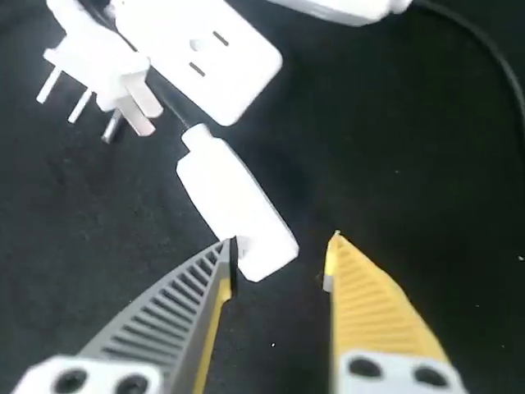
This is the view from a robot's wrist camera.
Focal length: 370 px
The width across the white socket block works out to 2.3 centimetres.
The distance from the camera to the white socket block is 12.2 centimetres.
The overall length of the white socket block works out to 5.6 centimetres.
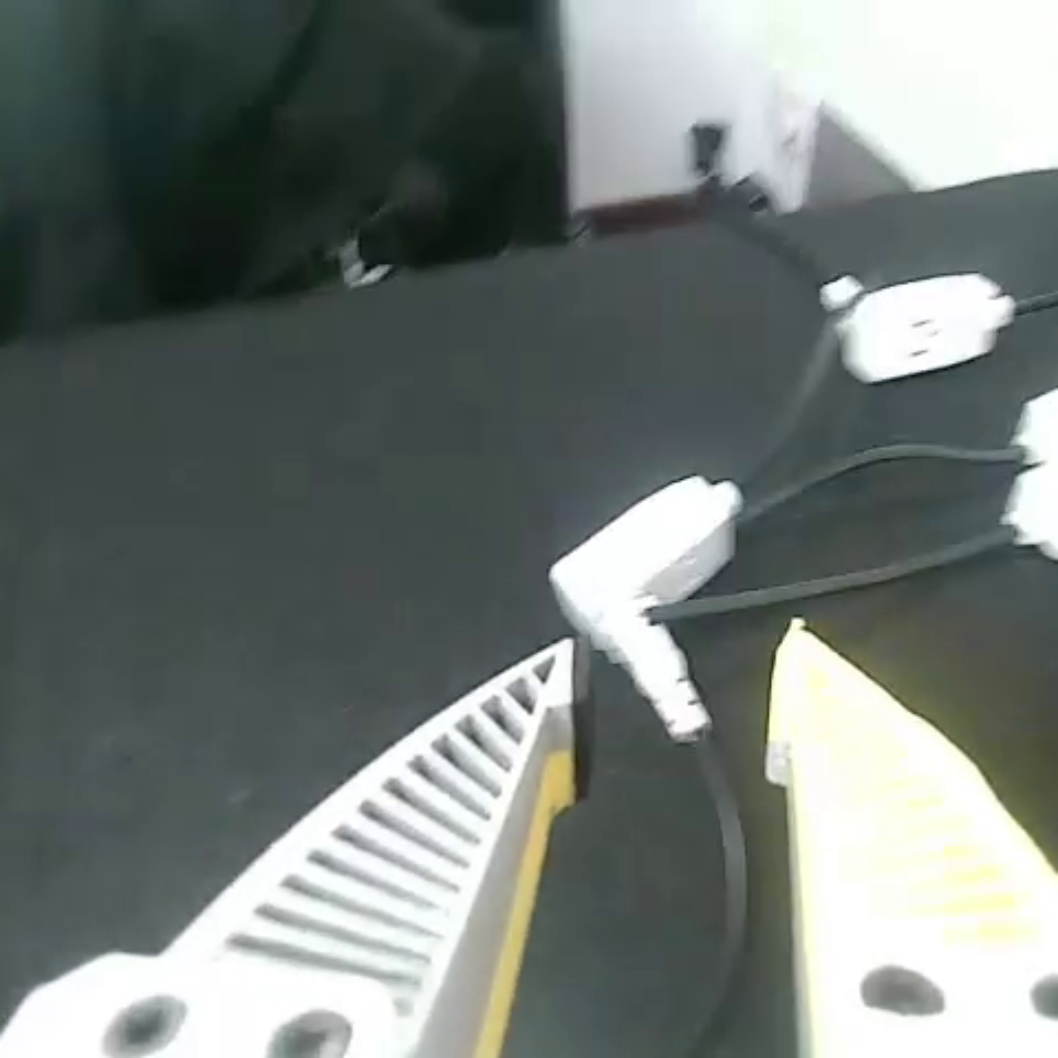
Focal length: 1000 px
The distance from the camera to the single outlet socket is 37.3 centimetres.
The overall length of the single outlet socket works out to 6.6 centimetres.
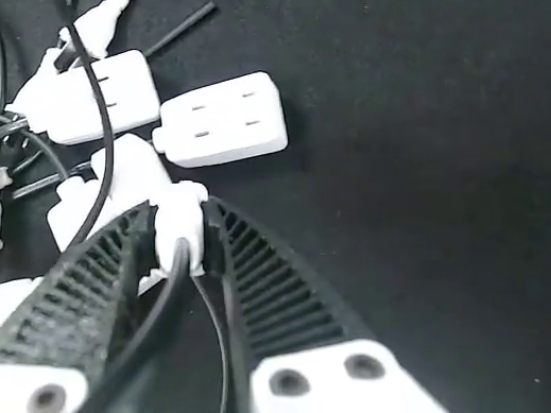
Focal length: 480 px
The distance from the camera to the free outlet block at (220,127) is 19.1 centimetres.
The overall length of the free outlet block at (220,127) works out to 5.3 centimetres.
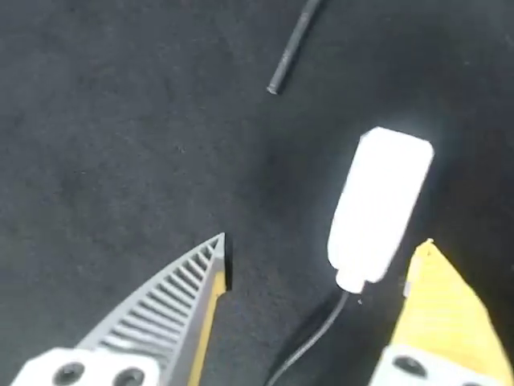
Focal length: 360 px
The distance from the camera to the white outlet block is 11.6 centimetres.
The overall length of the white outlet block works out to 5.8 centimetres.
